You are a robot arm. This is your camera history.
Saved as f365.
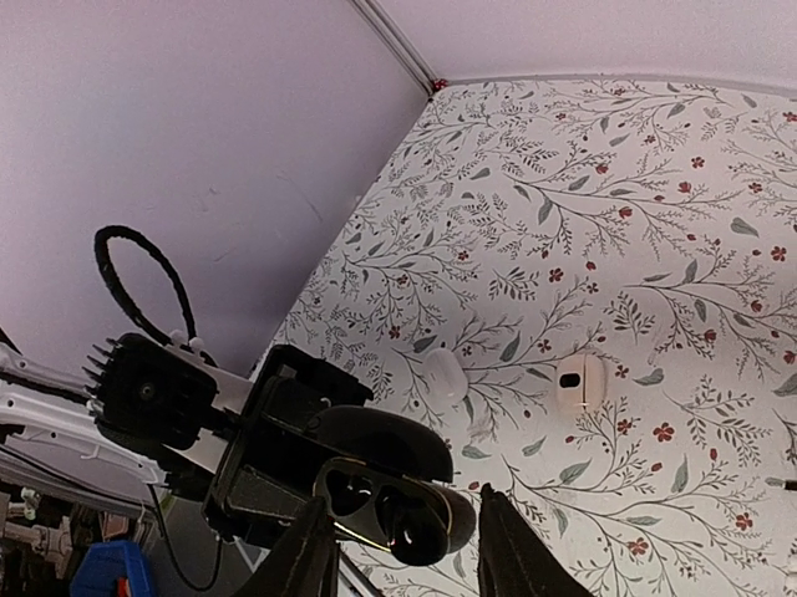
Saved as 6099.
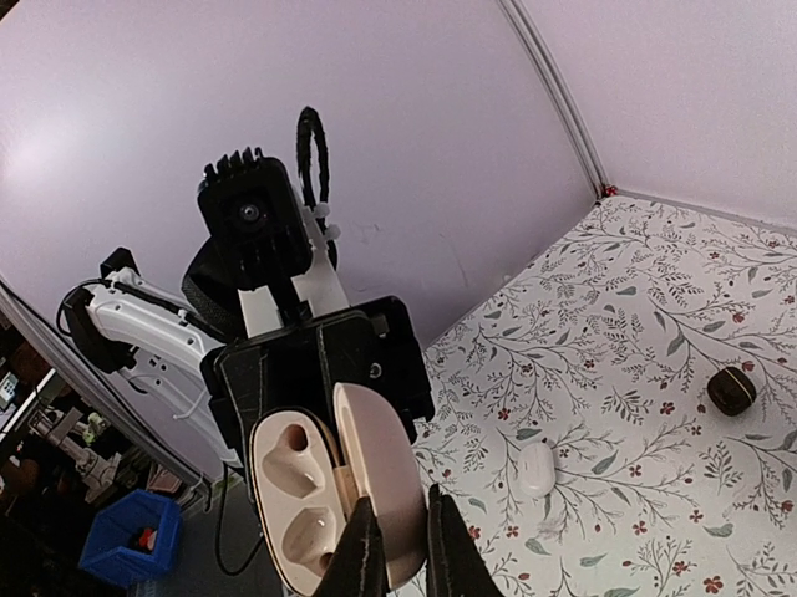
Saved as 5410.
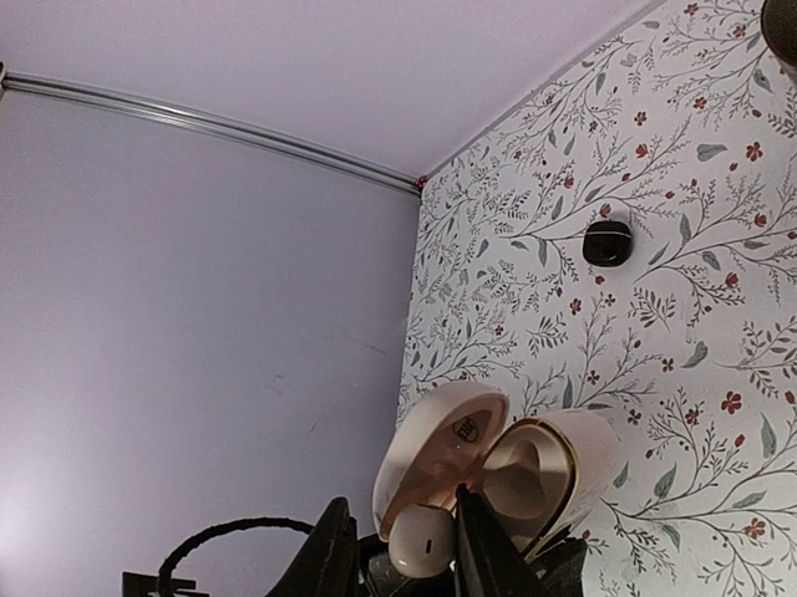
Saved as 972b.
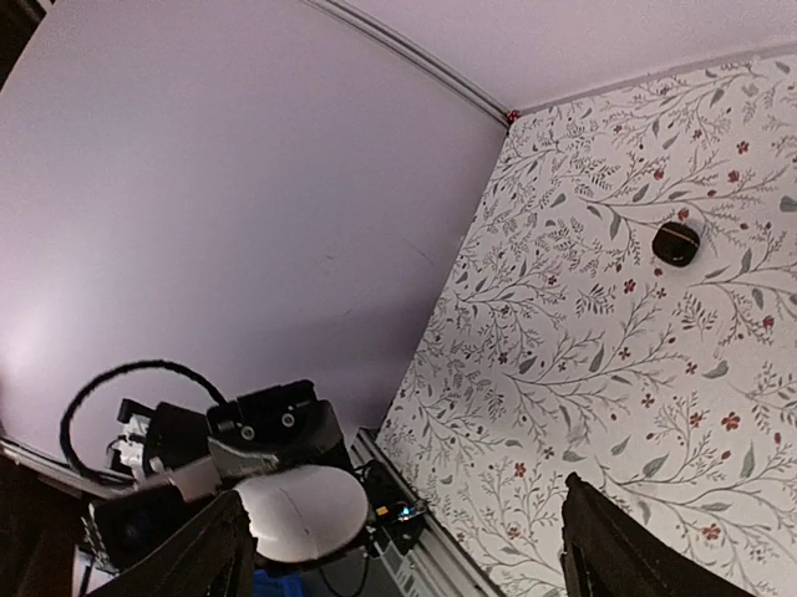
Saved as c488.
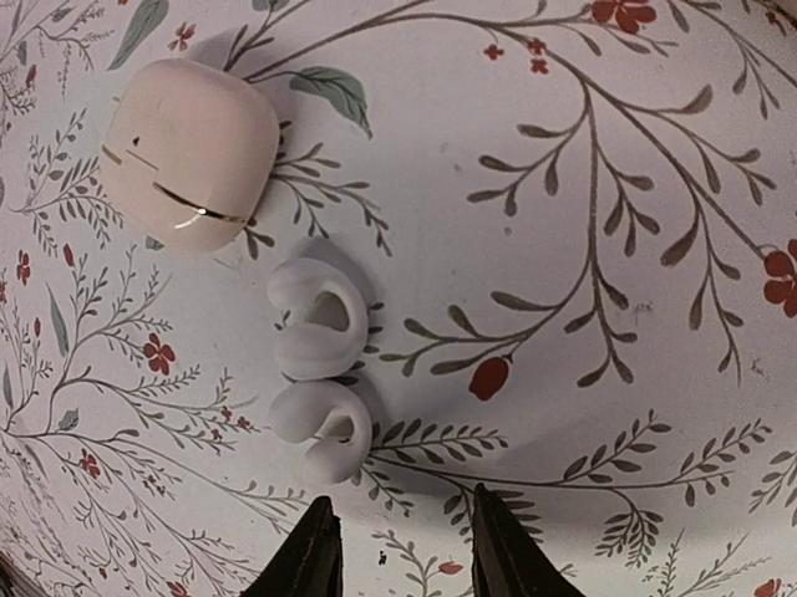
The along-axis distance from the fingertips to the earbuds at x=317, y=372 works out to 1.4 cm.
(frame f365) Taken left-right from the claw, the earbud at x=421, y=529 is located 0.4 cm to the right.
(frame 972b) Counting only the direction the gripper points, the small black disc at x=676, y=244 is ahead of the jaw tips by 29.6 cm.
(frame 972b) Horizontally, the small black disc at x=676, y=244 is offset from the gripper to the right.
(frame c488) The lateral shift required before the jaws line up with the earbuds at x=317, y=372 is 2.0 cm to the left.
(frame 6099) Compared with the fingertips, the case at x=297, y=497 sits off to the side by 2.7 cm to the left.
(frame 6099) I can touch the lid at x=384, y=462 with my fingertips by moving 0.5 cm to the left, 1.6 cm up and 0.2 cm forward.
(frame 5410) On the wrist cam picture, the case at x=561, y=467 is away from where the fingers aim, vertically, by 2.5 cm up.
